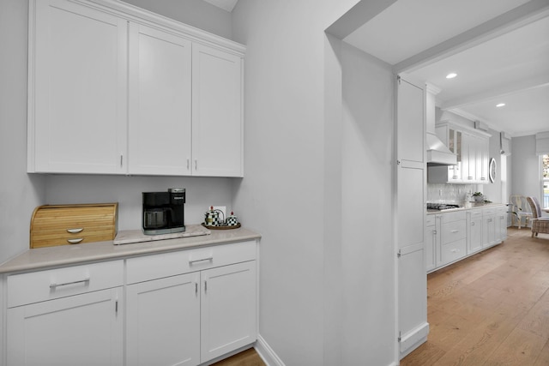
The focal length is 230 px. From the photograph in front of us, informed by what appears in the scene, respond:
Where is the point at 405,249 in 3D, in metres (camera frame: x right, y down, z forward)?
(1.02, 0.51, 1.78)

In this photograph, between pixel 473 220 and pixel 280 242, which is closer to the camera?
pixel 280 242

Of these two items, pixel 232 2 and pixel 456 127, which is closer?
pixel 232 2

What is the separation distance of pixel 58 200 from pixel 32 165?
1.32 ft

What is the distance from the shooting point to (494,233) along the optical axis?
4832mm

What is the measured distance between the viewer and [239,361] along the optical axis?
171 centimetres

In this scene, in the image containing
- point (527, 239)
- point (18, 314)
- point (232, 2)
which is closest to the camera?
point (18, 314)

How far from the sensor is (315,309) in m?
1.28

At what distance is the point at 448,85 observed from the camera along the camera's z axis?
362 cm

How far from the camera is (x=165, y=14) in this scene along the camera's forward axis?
2066mm

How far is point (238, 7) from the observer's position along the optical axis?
2.20 metres

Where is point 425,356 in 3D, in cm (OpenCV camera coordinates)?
(118, 136, 180)

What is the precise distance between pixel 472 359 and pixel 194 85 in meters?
3.07

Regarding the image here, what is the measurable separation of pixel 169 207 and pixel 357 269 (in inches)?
57.8

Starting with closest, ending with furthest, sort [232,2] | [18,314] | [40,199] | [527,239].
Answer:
[18,314]
[40,199]
[232,2]
[527,239]

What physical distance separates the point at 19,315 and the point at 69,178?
0.94 metres

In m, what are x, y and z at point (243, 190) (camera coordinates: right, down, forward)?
(-0.29, 0.07, 2.14)

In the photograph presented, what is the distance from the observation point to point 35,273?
3.86ft

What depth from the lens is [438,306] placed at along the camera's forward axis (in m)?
2.53

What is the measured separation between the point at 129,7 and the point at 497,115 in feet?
23.4

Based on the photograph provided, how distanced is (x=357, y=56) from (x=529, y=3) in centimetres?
84

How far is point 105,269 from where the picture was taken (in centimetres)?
133

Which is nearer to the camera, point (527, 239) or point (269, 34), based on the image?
point (269, 34)
